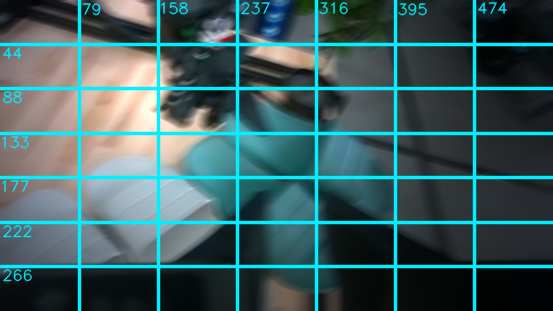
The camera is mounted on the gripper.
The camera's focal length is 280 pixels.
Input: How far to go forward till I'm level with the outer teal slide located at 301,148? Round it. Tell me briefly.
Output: Approximately 11 inches.
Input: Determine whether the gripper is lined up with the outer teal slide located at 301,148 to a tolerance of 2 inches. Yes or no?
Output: no
